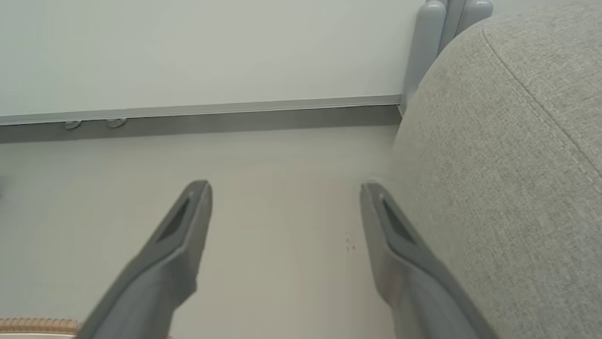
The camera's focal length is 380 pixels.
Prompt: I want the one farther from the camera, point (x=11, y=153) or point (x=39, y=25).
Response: Point (x=11, y=153).

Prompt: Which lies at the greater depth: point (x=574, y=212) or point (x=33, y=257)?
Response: Point (x=33, y=257).

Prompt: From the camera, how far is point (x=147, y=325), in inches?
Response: 2.7in.

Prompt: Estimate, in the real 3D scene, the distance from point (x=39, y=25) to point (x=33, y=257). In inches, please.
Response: 13.7in.

